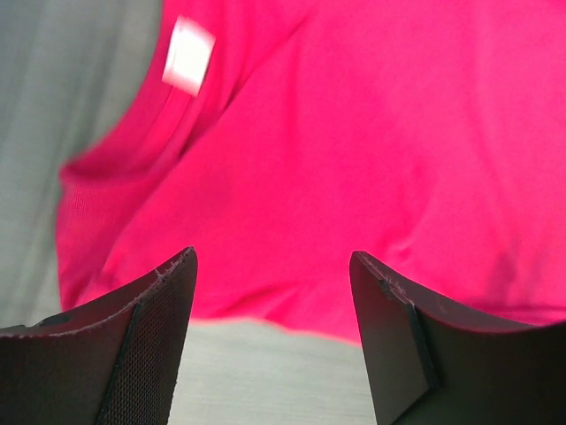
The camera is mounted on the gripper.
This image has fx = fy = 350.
with the pink fabric located at x=393, y=130 as reference, is the white label up or down in the image -> Up
Alignment check: must the pink fabric located at x=393, y=130 move left or right in the picture to be in line with the fixed gripper? -> Left
Is the gripper located right or left of the white label in the camera view? -> Right
